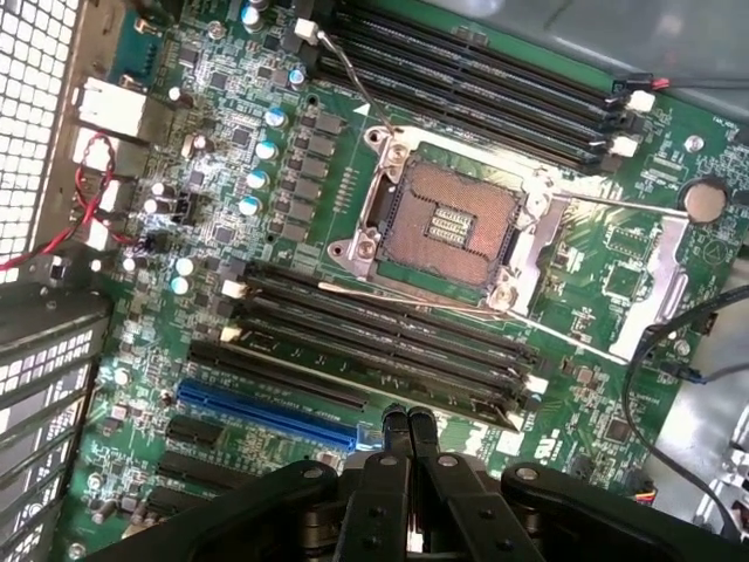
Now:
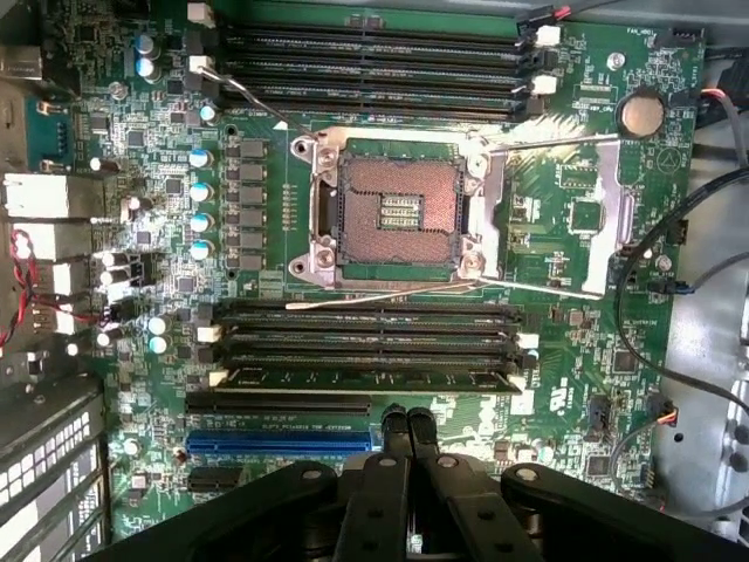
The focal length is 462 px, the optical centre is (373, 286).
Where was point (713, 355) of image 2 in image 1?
[700, 449]
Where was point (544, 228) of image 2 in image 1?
[580, 282]
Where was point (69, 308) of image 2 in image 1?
[108, 225]
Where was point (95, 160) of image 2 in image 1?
[175, 90]
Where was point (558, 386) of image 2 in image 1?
[549, 436]
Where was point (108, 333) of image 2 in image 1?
[135, 259]
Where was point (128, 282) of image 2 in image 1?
[169, 216]
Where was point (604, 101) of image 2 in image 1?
[672, 178]
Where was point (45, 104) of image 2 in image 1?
[142, 22]
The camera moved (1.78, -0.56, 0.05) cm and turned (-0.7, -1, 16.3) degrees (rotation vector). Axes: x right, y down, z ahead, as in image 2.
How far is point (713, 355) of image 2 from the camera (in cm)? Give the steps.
Same point in image 1: (700, 449)
Lens distortion: small
With the camera's turn undone = (700, 449) rotated by (0.7, 1, -16.3) degrees = (744, 345)
Disparity in x = 744 − 713 = 31 px
Pixels from centre = 744 − 373 = 371 px
Depth = (focal length × move right − pixels from centre × move ahead) / disparity = (462 × 1.78 − 371 × 0.05) / 31 = (822.36 − 18.55) / 31 = 803.81 / 31 = 25.9 cm
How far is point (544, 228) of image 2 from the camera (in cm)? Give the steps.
Same point in image 1: (580, 282)
Lens distortion: small
With the camera's turn undone = (580, 282) rotated by (0.7, 1, -16.3) degrees = (579, 217)
Disparity in x = 579 − 544 = 35 px
Pixels from centre = 579 − 373 = 206 px
Depth = (focal length × move right − pixels from centre × move ahead) / disparity = (462 × 1.78 − 206 × 0.05) / 35 = (822.36 − 10.3) / 35 = 812.06 / 35 = 23.2 cm
